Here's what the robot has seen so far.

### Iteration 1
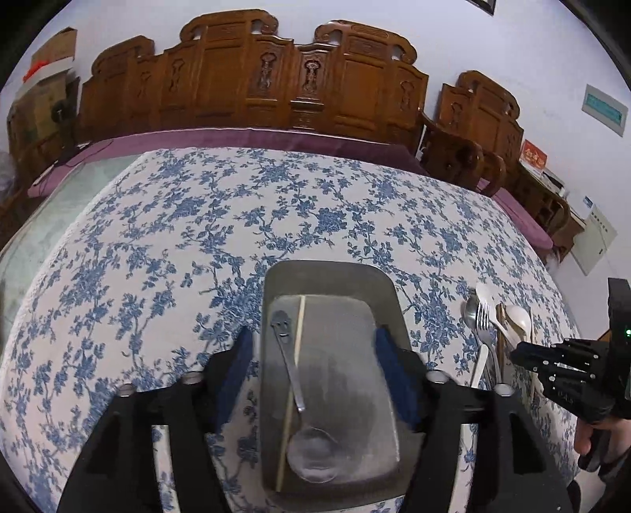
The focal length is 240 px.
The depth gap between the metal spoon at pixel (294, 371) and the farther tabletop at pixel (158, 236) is 8.5cm.
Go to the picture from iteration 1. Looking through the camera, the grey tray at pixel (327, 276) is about 24.5cm away.
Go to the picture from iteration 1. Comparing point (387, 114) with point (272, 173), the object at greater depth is point (387, 114).

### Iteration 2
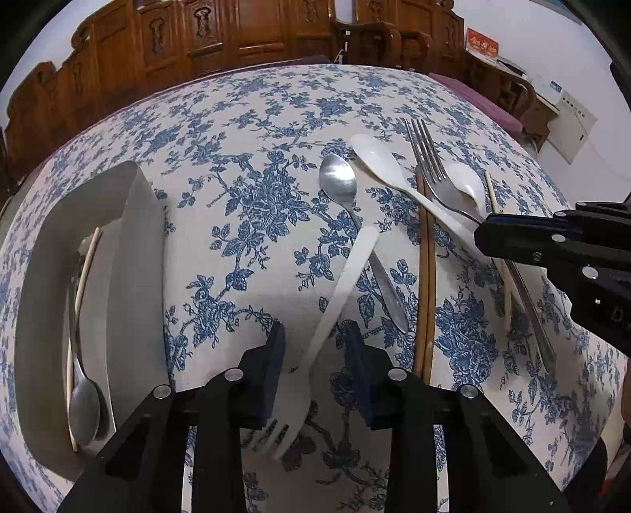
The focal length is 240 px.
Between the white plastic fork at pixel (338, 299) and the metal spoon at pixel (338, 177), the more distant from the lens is the metal spoon.

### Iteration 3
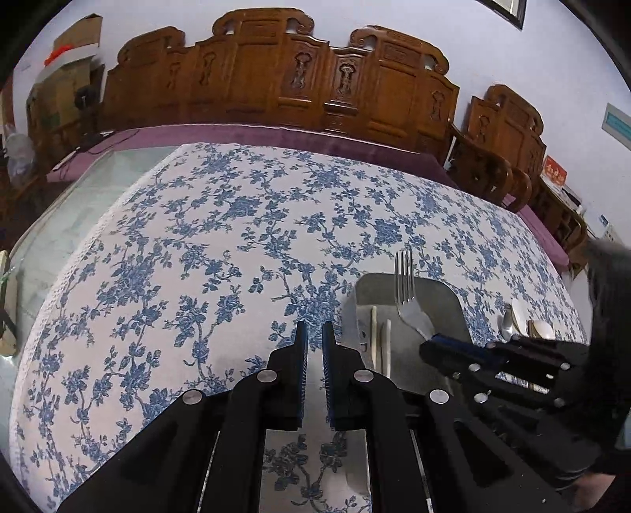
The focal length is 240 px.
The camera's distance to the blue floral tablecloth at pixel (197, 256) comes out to 27.6cm.
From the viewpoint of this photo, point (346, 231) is 35.5cm away.
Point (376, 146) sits 99.3cm from the camera.

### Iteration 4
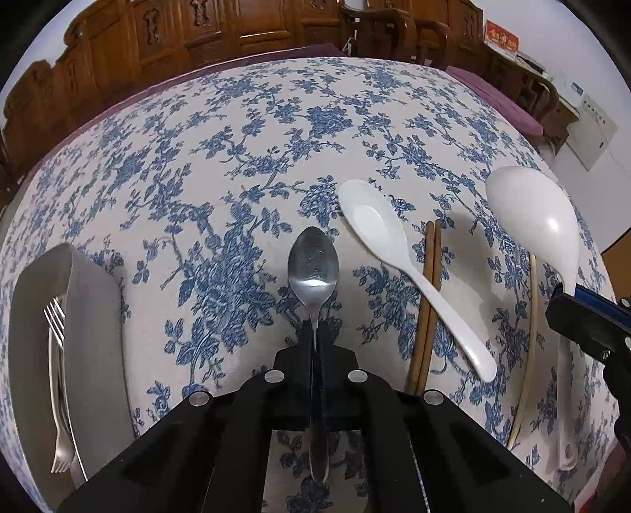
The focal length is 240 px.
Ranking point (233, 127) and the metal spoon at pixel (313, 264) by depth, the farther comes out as point (233, 127).
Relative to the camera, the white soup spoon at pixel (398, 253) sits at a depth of 14.5cm.
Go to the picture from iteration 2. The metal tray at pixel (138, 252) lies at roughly 11.3cm from the camera.
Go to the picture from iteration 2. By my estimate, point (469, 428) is 4.8cm from the camera.

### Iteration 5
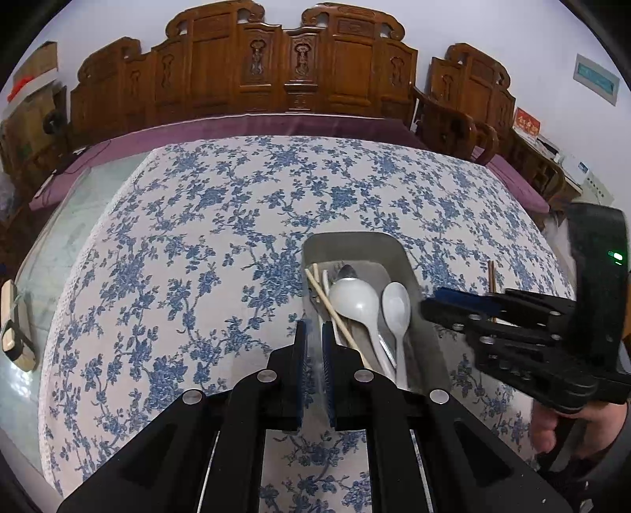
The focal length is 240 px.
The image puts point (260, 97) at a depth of 94.2cm.
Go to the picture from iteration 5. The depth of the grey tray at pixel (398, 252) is 28.7cm.
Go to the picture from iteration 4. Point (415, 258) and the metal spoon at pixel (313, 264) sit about 6.9cm from each other.

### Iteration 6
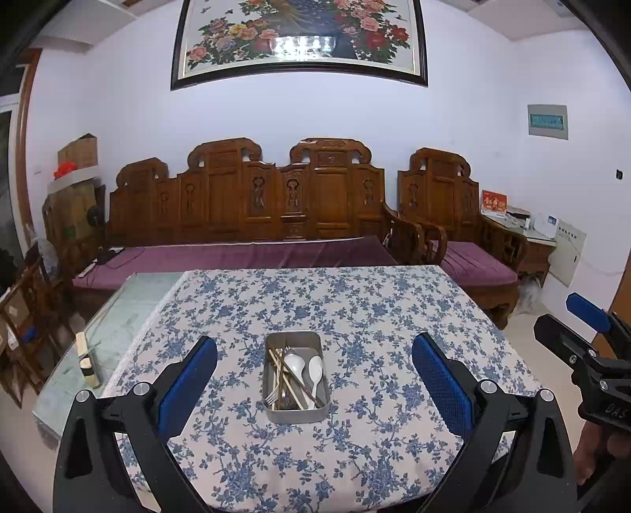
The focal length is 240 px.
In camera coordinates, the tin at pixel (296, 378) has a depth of 45.4cm.
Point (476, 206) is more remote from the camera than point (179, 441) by 119.9cm.
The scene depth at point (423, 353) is 9.9cm.
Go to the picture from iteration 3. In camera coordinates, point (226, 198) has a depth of 36.6cm.
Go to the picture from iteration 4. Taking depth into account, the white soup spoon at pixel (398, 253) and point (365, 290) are 3.2cm apart.
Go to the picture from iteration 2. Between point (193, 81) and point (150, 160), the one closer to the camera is point (150, 160).
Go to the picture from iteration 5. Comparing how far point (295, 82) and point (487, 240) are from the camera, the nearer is point (487, 240).
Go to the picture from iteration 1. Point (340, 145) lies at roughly 92.7cm from the camera.
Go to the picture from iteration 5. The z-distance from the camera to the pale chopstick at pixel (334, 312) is 25.2cm.
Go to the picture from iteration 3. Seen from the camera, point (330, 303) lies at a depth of 26.5cm.
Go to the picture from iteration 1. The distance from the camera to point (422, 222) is 41.6cm.
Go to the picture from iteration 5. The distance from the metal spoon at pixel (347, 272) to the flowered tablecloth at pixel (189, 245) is 22.5cm.
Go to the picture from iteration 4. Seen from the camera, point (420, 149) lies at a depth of 20.3cm.
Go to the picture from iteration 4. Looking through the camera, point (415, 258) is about 15.0cm away.
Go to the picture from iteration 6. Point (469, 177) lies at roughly 146.5cm from the camera.
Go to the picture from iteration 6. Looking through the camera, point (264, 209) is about 148.5cm away.
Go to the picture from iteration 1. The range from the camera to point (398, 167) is 87.9cm.
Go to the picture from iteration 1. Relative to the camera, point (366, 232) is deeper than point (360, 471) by 21.4cm.
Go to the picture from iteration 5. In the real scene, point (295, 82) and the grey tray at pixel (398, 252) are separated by 109.9cm, point to point.
